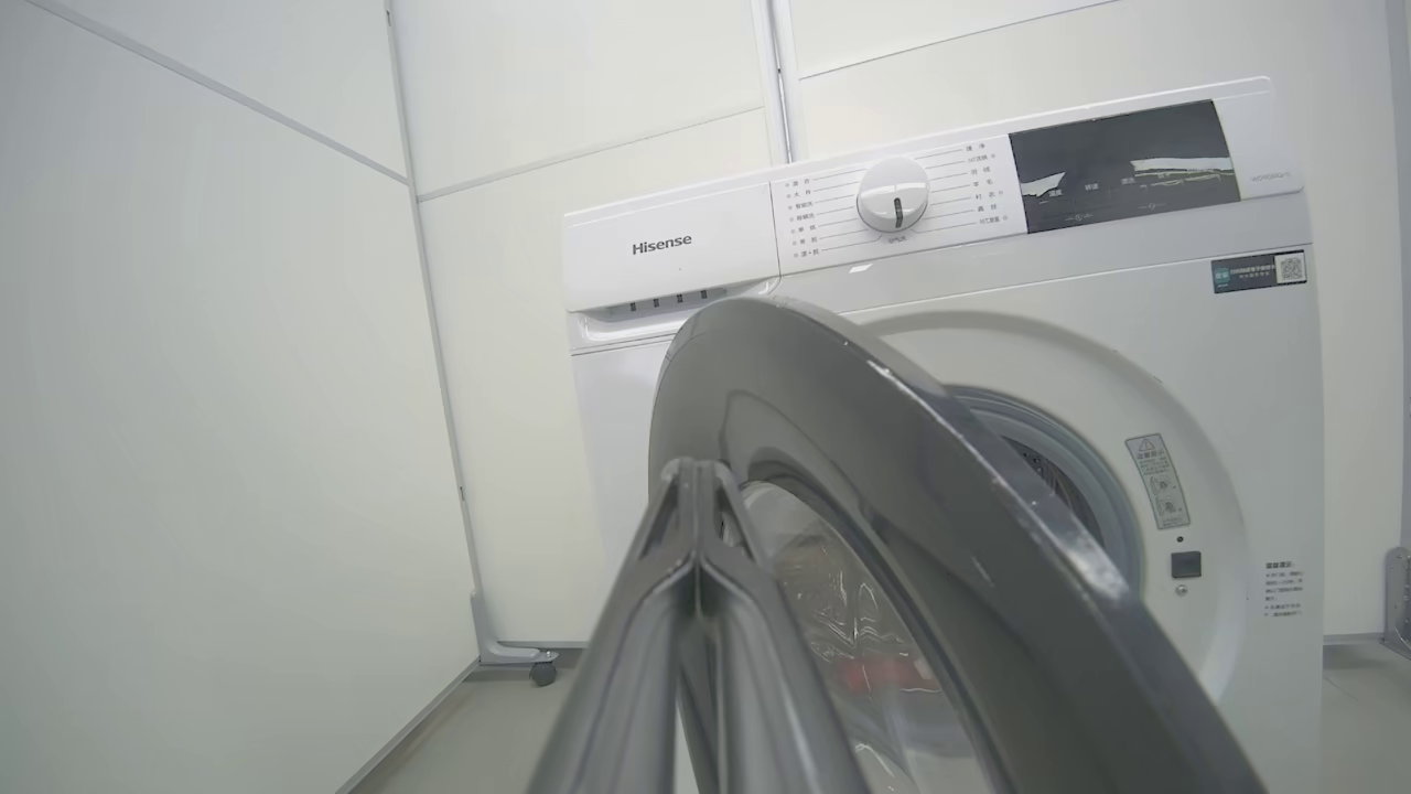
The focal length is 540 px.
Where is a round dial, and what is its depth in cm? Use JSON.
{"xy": [894, 191], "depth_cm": 39.1}
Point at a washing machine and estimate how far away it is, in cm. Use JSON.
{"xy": [1065, 249], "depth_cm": 37.1}
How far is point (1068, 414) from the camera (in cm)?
39.2
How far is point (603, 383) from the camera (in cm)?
46.9
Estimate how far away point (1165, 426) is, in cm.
37.9
